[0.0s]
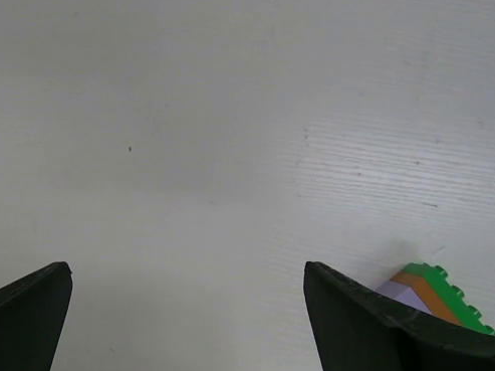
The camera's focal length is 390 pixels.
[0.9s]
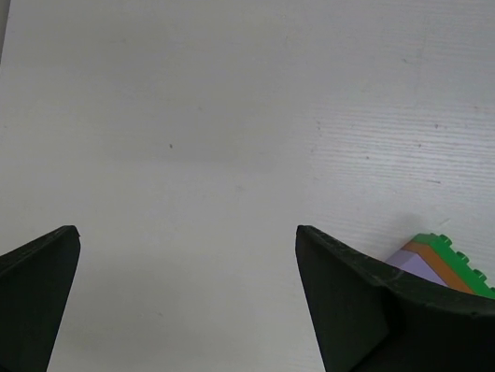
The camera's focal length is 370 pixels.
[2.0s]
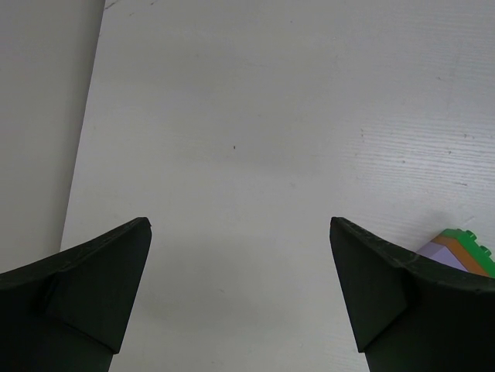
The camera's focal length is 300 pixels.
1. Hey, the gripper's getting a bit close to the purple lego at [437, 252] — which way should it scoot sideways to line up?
Right
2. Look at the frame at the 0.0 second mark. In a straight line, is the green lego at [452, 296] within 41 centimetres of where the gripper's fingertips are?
Yes
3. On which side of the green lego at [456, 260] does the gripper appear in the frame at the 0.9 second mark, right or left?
Left
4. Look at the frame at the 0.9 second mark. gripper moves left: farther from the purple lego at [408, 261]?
Yes
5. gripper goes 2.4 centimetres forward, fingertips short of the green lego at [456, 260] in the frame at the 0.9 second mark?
Yes
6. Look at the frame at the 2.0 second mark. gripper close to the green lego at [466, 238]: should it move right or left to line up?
Right
